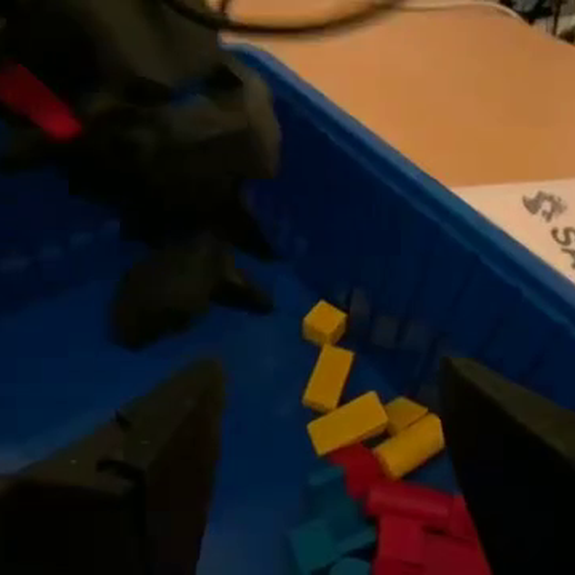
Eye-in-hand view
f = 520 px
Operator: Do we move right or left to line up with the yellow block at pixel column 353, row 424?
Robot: Right.
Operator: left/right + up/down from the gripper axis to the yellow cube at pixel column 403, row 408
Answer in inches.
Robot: 3.8 inches right; 7.8 inches down.
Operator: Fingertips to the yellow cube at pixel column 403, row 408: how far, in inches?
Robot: Roughly 14.3 inches.
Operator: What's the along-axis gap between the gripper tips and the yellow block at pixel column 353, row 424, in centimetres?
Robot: Roughly 27.2 centimetres.
